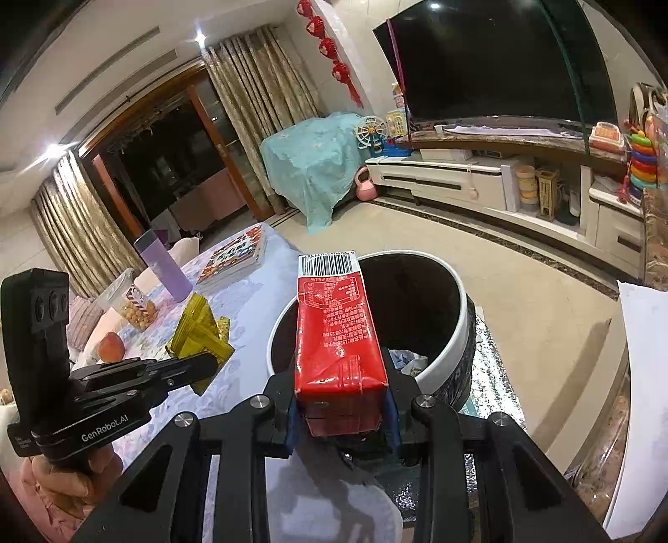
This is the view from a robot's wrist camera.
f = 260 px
The red rectangular drink carton at pixel x=336, y=331 or the spot at pixel x=428, y=372: which one is farther away from the camera?
The spot at pixel x=428, y=372
Please compare the spot at pixel x=274, y=214 and the purple tumbler at pixel x=162, y=267 and say which is nearer to the camera.
The purple tumbler at pixel x=162, y=267
Depth to the spot at pixel x=284, y=137, please. Roughly is fine.
About 2.09 metres
Depth to the spot at pixel x=352, y=427, please. Roughly is fine.
About 0.10 metres
Which is further off, the spot at pixel x=308, y=351 or the spot at pixel x=143, y=147?
The spot at pixel x=143, y=147
Say how far the red rectangular drink carton at pixel x=336, y=331 is from the purple tumbler at pixel x=162, y=267. Roughly is fine.
About 0.59 metres
What's the distance to the spot at pixel x=159, y=147 from the camera position? Roughly is fine.
About 2.46 metres
Distance from the spot at pixel x=352, y=427 to the spot at pixel x=284, y=137? Roughly is fine.
About 2.53 metres
